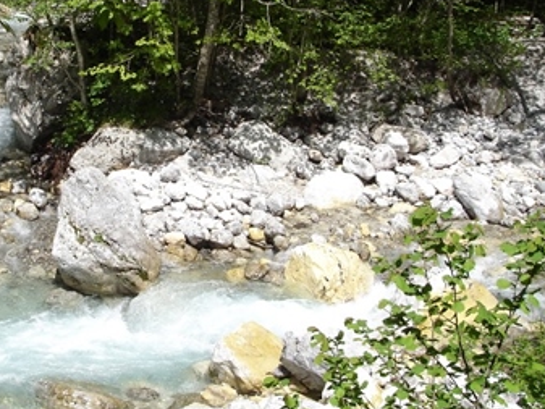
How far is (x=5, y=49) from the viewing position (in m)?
14.0

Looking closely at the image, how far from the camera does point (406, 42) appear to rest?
12515 mm

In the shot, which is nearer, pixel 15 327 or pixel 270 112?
pixel 15 327

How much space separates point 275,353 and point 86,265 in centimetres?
238

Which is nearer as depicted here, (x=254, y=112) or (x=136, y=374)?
(x=136, y=374)

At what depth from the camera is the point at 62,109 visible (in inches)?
447

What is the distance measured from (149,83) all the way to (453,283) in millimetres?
8978

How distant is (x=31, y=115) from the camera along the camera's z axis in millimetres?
11290

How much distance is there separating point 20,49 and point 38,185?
2737 mm

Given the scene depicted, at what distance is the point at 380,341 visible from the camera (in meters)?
2.99

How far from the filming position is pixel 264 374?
7179 millimetres

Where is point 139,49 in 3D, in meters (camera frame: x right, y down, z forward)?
(-1.85, -2.16, 10.93)

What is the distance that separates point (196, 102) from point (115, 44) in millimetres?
1672

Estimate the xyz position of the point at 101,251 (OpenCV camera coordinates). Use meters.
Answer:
(-1.85, 0.51, 8.53)

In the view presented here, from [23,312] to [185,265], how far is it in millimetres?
1944

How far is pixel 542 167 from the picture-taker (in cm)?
1174

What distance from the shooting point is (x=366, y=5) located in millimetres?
12374

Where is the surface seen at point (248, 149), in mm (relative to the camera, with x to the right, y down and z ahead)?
(-346, -774, 11185)

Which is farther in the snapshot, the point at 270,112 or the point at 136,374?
the point at 270,112

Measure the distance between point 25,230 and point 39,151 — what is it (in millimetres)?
1938

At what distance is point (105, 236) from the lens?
8.59 meters
